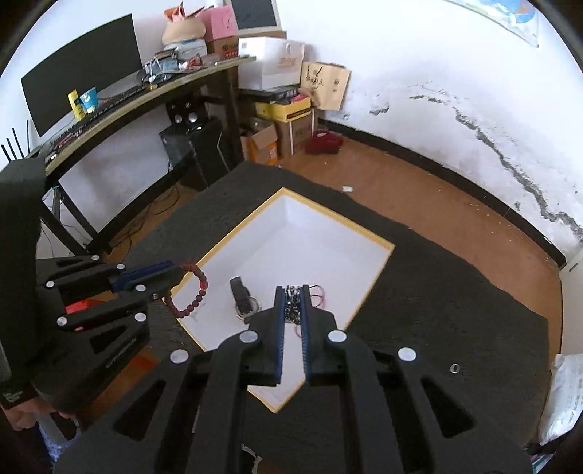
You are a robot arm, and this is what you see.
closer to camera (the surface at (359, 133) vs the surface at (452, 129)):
the surface at (452, 129)
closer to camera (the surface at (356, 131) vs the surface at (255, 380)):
the surface at (255, 380)
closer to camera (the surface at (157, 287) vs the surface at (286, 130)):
the surface at (157, 287)
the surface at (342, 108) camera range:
1.43 m
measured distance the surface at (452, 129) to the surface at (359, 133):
0.71 m
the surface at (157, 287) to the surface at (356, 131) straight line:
1.70 m
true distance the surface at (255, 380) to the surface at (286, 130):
1.41 m
